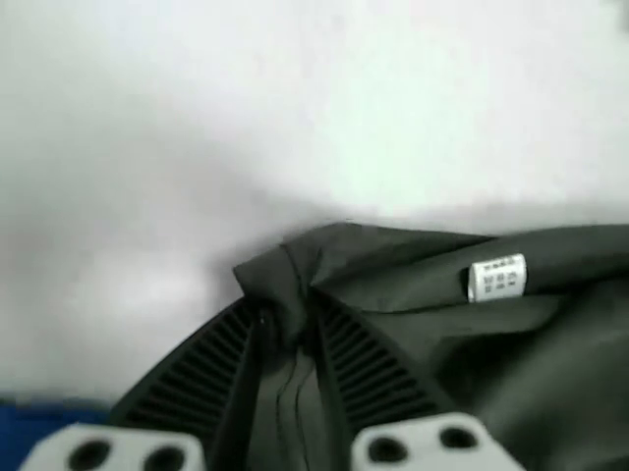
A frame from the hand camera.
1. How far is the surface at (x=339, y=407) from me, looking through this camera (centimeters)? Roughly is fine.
9 centimetres
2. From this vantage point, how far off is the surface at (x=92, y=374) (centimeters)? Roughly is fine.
15 centimetres
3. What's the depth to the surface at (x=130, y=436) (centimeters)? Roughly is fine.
7 centimetres
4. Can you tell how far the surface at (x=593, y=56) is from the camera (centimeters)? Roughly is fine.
10 centimetres
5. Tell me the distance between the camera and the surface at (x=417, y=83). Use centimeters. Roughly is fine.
11 centimetres
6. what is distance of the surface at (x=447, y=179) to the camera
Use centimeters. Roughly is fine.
12 centimetres
